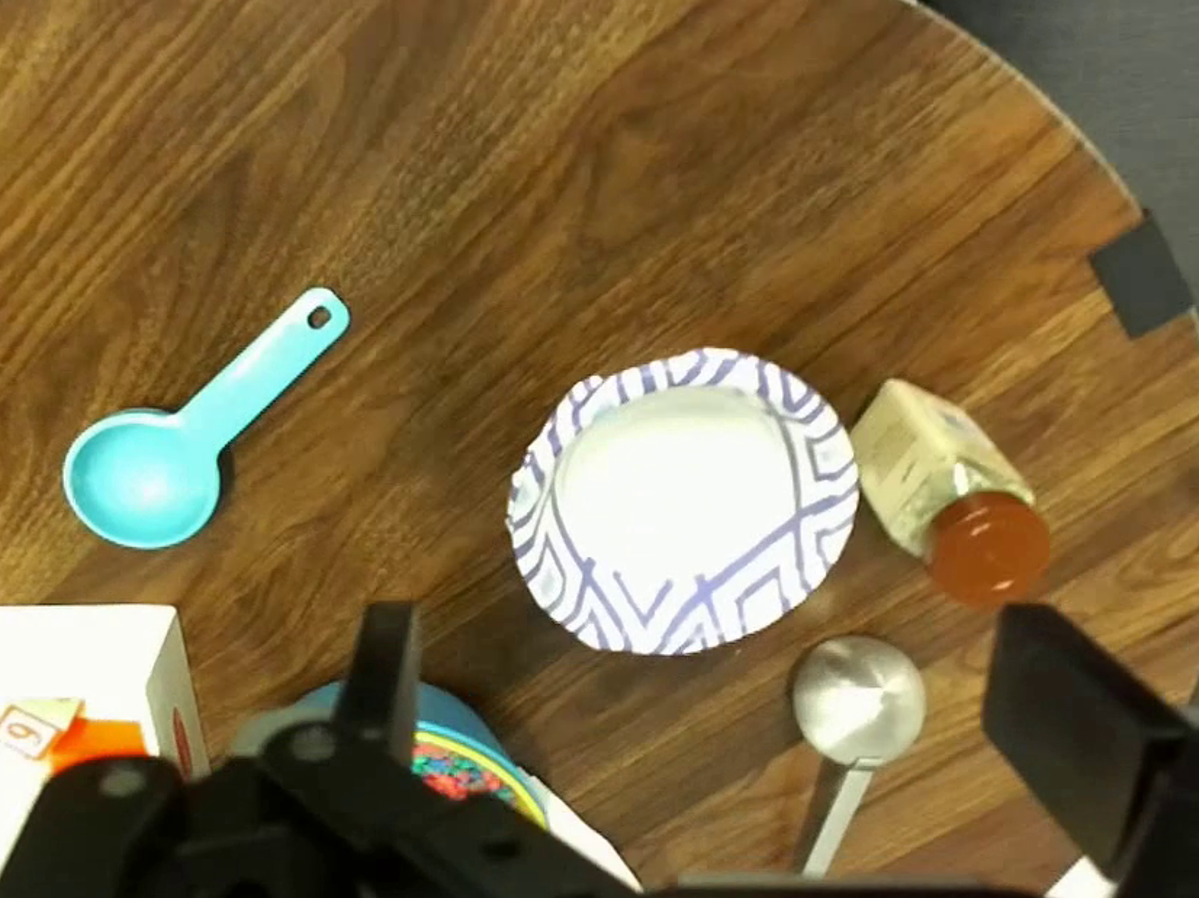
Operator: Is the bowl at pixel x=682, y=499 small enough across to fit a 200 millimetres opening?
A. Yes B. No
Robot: A
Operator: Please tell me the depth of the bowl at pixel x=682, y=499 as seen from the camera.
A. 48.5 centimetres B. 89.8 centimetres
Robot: A
